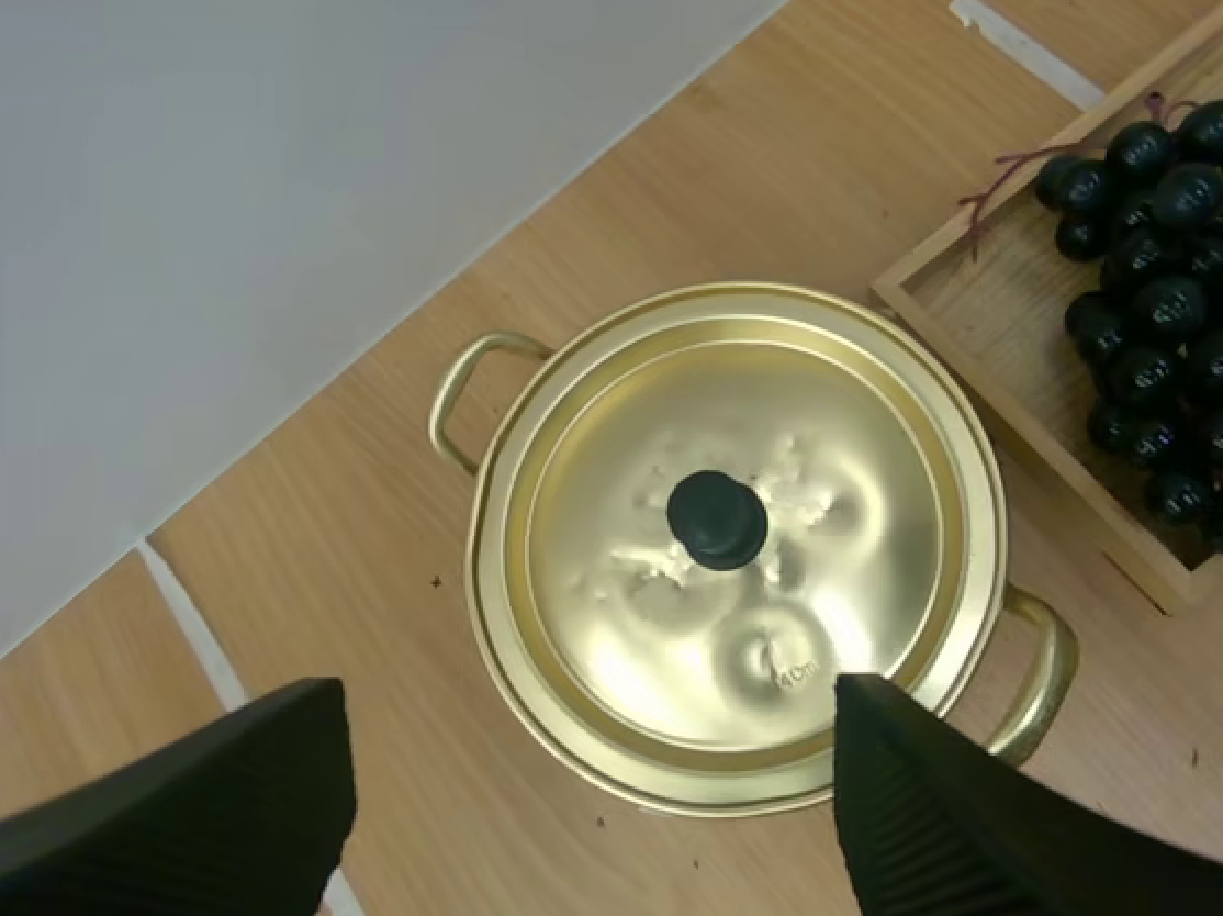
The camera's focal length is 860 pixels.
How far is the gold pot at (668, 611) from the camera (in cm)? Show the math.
Real span ≈ 17.0 cm
Edges: (470, 612), (1001, 492)
Span in the image = √((1001 − 470)² + (612 − 492)²) = 544 px
Depth = focal length × real span ÷ span in the image = 860 × 17.0 ÷ 544 = 26.9 cm
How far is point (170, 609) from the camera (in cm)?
39.7
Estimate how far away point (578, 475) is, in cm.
28.9
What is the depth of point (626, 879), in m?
0.320
